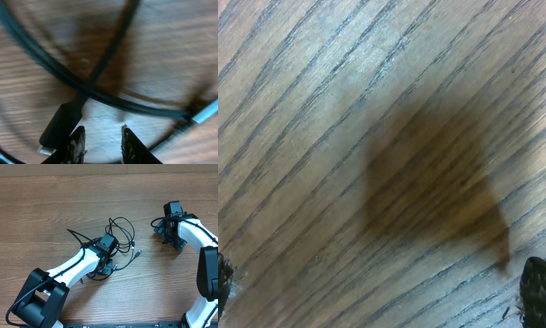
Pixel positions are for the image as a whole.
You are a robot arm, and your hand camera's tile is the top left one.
distance left right from fingers to the black plug located at (61, 125) in millimetres? Answer in JSON. Count right as positive.
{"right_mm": -26}
Quick one: in the hand's frame, is the black plug located at (61, 125) up or down from the tool line, and how far in millimetres? Answer in JSON. Use signs: + is down.
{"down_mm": -10}
